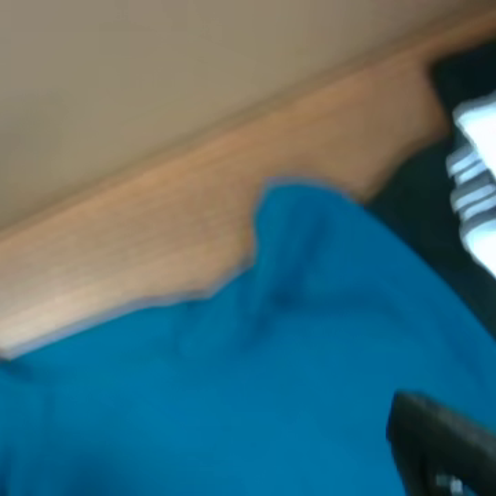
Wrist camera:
Relative to the camera, the blue knit fabric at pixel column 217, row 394 sits at a depth of 394 mm.
The side offset from the fingertips to the blue knit fabric works out to 28 mm to the right.
